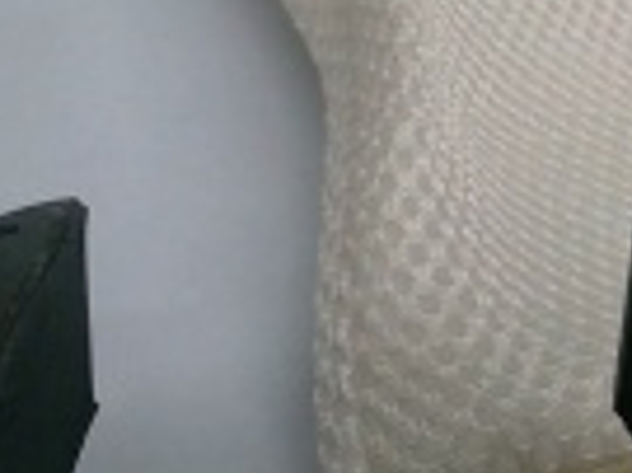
What distance is the surface at (138,58) from the camera at?
18.0 centimetres.
i need the depth for the surface at (507,128)
18.2 centimetres.
Guess how far the surface at (297,184) is from the lens.
16.6 centimetres.
Which one is more in the foreground, the surface at (587,470) or the surface at (376,105)?
The surface at (587,470).
In the actual world, the surface at (138,58) is how far from the surface at (461,381)?
8.6 centimetres.
From the camera, how far is the surface at (119,292)?
14.7 centimetres.
is the camera less than 20 centimetres away from the surface at (461,381)
Return a boolean.
True
